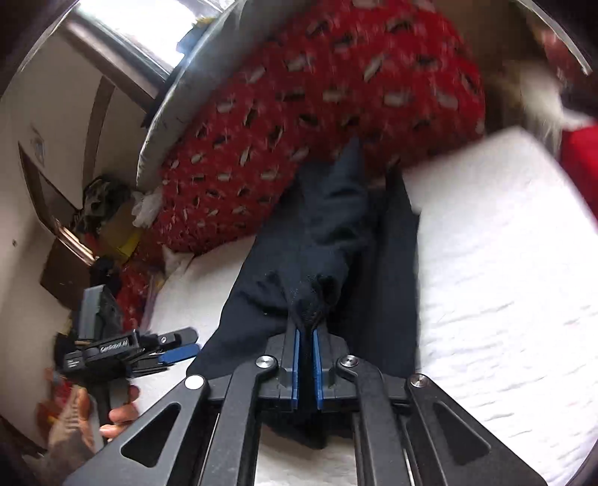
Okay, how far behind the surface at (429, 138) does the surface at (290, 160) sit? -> Approximately 4.0 inches.
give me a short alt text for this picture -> a gripper pinches a dark piece of cloth on a white bed, with a second hand-held gripper off to the left.
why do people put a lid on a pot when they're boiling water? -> the lid keeps the heat in, so the water boils faster.
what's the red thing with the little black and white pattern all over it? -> a patterned blanket or piece of bedding
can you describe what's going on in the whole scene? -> it's a tilted, wide-angle view of a room with a bright window at the top left. a black gripper with blue inner strips is holding up some dark fabric over a white surface, with red patterned bedding behind it. on the left, a hand is holding another gripper, and there's some clutter in the background.
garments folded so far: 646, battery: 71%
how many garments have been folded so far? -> 646 garments have been folded so far.
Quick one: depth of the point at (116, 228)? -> Its depth is about 32.3 inches.
